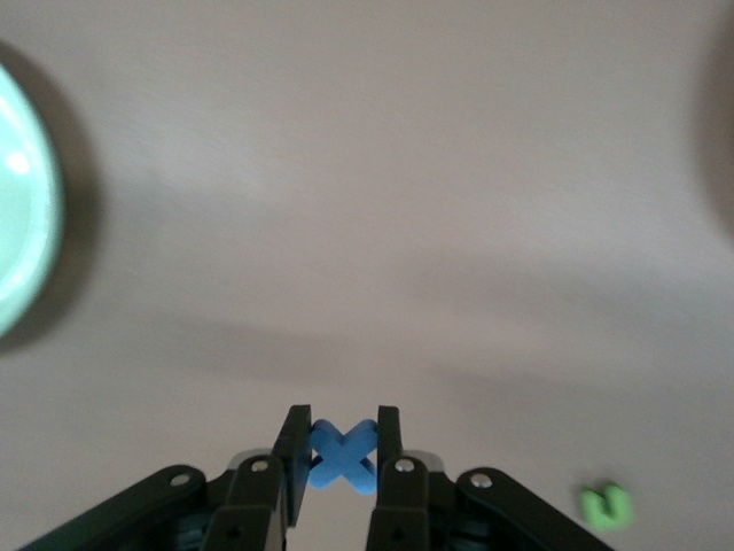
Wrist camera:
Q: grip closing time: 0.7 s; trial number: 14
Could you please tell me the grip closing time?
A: The grip closing time is 0.7 s.
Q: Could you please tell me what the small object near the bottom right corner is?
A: A small green curved piece, possibly a letter.
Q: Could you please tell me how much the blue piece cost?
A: I'm sorry, but the photo doesn't show what it cost.
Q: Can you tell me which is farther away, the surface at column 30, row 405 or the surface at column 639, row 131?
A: Farther: the surface at column 30, row 405
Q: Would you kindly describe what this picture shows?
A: A black gripper holds a blue X-shaped piece above a plain pale surface, with a rounded mint-green dish partly visible on the left and a small green piece on the right.
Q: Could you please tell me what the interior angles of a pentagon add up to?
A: The interior angles of a pentagon add up to 540 degrees.
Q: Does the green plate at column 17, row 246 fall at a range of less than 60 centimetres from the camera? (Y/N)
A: Y.
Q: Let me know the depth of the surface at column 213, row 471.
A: It's roughly 27.7 centimetres from the lens.
